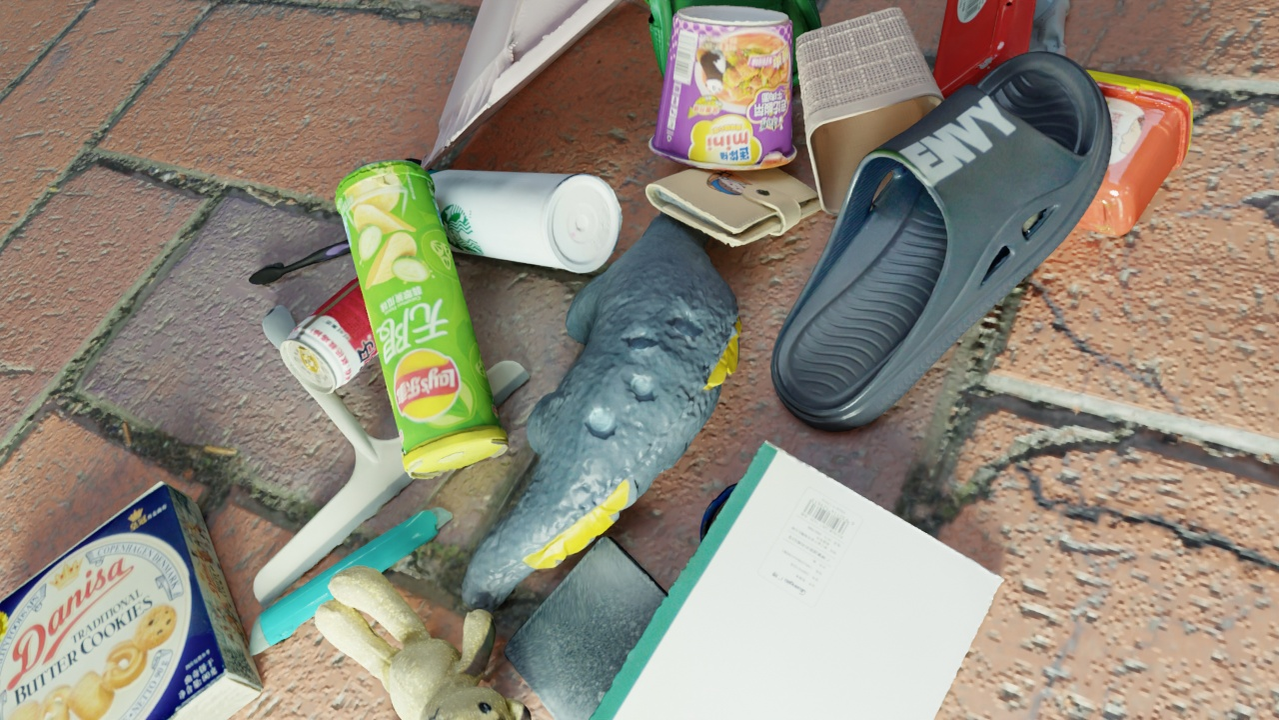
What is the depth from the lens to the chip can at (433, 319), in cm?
64.2
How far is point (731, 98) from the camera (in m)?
0.617
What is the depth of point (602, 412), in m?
0.558
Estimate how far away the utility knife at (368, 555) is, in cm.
62.7
